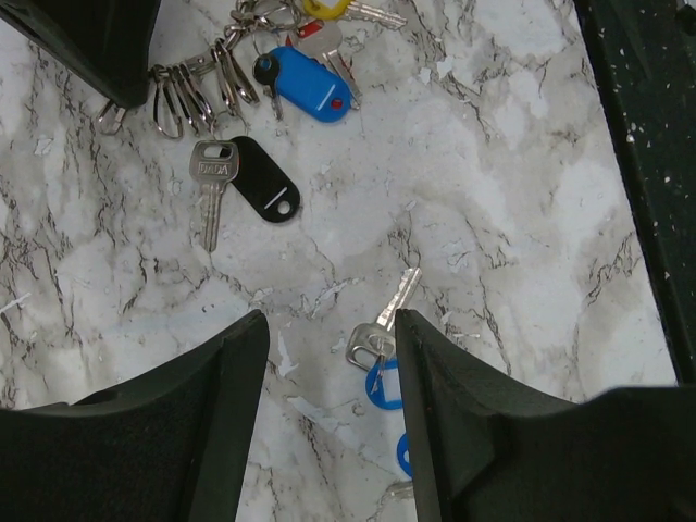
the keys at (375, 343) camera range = 19.4 centimeters
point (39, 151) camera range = 20.5 centimeters
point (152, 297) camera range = 19.7 centimeters
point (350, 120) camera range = 20.8 centimeters
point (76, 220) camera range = 20.1 centimeters
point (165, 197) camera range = 20.3 centimeters
